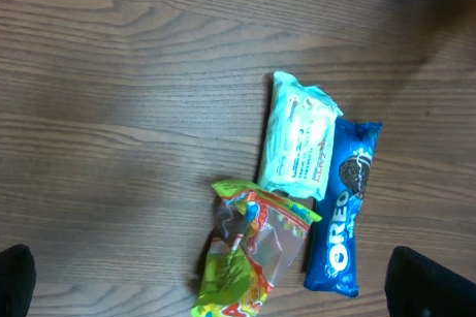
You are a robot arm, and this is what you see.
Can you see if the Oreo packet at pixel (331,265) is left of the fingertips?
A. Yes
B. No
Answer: B.
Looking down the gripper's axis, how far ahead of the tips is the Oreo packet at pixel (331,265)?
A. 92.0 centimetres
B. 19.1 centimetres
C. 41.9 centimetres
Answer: B.
